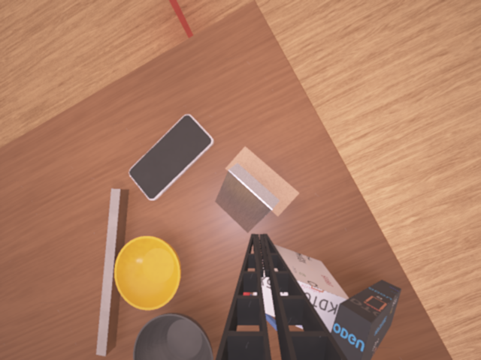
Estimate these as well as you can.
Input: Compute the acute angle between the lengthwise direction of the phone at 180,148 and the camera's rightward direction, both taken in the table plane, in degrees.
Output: 43
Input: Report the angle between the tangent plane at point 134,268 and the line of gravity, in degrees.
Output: 46
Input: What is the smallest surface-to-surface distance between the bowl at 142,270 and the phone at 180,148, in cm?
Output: 5.9
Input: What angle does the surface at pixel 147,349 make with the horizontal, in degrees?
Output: 55
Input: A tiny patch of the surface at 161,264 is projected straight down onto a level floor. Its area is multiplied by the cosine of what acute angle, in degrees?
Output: 0
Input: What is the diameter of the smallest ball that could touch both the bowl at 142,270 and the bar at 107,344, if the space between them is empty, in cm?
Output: 1.7
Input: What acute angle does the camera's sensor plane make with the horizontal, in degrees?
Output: 10
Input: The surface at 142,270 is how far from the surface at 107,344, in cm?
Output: 11.9
